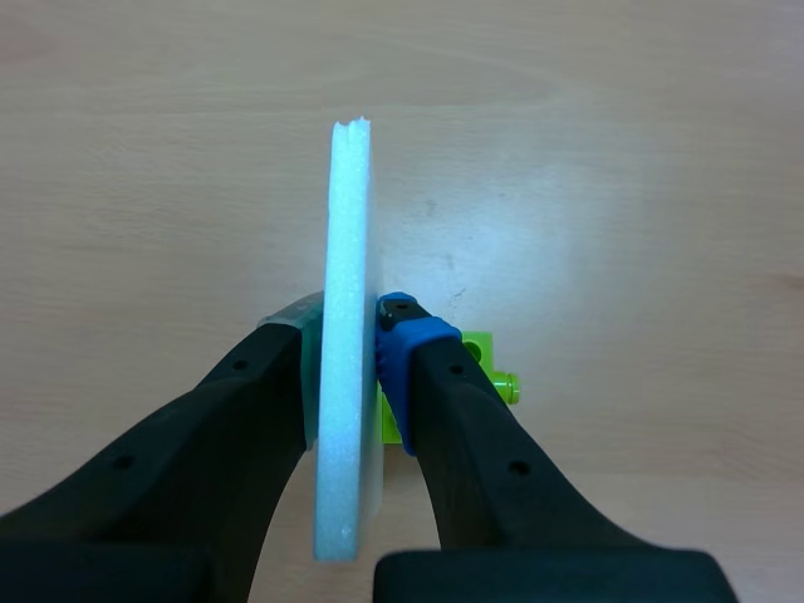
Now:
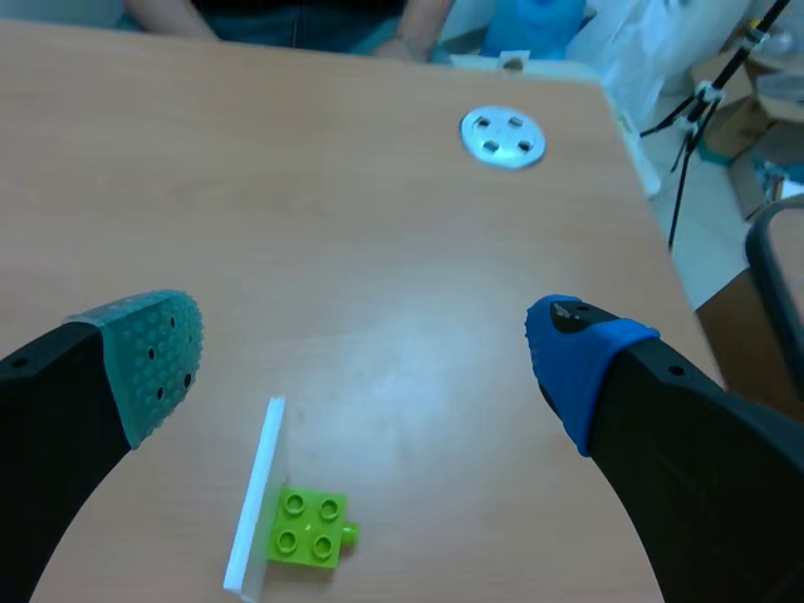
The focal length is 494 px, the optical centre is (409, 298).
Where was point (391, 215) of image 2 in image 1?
out of view
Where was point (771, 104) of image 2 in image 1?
out of view
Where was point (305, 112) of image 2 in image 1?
out of view
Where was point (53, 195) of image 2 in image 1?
out of view
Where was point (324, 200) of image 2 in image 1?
out of view
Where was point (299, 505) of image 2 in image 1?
hidden
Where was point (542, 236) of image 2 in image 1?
out of view
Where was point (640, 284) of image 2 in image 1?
out of view
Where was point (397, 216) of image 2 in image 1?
out of view
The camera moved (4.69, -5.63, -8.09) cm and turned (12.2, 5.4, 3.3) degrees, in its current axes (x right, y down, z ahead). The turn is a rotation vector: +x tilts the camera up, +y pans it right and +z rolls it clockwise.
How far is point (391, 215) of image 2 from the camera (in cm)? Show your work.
Same point in image 1: out of view, so can't triangulate
Depth by eye ≈ 35.3 cm
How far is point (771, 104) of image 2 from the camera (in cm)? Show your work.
Same point in image 1: out of view, so can't triangulate
Depth by eye ≈ 143.5 cm
